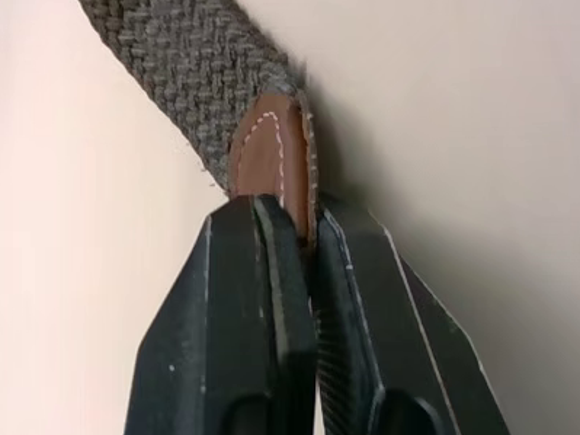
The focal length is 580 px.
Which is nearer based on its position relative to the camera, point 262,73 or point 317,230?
point 317,230

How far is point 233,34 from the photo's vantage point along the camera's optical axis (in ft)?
0.361

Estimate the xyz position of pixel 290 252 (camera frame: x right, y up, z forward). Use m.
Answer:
(0.000, -0.004, 0.071)

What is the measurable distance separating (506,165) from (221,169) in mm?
55

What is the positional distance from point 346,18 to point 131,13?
0.188 feet

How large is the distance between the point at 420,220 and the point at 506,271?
0.015 meters

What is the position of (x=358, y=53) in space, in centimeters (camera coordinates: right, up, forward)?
(1.2, 2.8, 9.6)

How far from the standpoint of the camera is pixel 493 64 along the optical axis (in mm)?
80

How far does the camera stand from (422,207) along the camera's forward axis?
91mm

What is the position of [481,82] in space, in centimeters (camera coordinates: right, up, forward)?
(2.7, 1.9, 8.1)

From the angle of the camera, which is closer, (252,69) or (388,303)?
(388,303)

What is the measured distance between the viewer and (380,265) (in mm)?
71

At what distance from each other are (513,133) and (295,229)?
3.3 centimetres

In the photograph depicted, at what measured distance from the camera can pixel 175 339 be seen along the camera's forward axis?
0.064 m

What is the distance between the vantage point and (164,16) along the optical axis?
122 mm

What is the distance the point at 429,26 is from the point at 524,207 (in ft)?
0.099

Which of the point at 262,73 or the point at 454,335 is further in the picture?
the point at 262,73

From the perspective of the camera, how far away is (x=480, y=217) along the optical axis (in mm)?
85

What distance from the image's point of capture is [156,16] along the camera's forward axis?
0.123m

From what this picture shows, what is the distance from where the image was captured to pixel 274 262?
70 mm

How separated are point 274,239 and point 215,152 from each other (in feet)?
0.157
